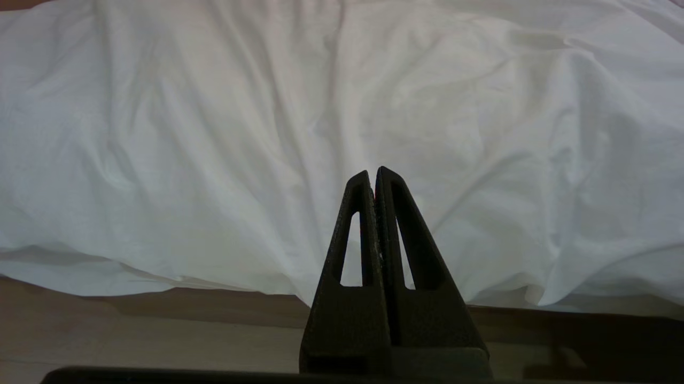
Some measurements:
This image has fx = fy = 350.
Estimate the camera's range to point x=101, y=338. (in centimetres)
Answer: 84.5 centimetres
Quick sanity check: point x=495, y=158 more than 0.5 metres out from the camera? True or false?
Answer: False
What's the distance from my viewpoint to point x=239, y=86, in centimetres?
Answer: 41.4 centimetres
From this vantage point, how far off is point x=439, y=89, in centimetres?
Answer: 38.7 centimetres
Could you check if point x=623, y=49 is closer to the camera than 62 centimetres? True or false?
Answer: True
